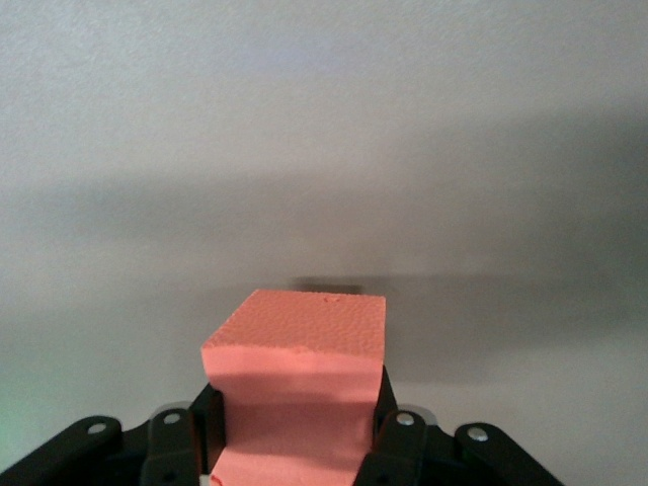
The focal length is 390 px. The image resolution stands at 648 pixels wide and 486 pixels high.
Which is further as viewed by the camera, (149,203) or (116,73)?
(149,203)

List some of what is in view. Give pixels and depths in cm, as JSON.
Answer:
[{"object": "orange-red block", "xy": [295, 385], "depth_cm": 12.3}]

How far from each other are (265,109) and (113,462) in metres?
0.14

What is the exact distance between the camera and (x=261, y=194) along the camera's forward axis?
0.18 m

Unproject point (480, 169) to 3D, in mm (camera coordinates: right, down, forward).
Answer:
(68, -35, 174)

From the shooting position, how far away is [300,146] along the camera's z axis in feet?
0.57

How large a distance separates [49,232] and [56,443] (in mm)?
134

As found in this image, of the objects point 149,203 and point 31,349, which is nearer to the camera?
point 149,203

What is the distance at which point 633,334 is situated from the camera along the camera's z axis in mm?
202

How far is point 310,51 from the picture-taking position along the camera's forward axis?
0.16 meters

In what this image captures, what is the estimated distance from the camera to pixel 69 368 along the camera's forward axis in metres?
0.23

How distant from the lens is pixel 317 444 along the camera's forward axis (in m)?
0.13

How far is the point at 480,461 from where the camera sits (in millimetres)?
96

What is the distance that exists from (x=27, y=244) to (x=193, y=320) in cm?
9.3

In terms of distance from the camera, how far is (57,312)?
0.22 meters

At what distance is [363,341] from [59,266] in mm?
173

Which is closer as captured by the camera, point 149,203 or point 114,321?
point 149,203

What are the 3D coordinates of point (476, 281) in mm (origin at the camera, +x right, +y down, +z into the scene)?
(74, 17, 195)
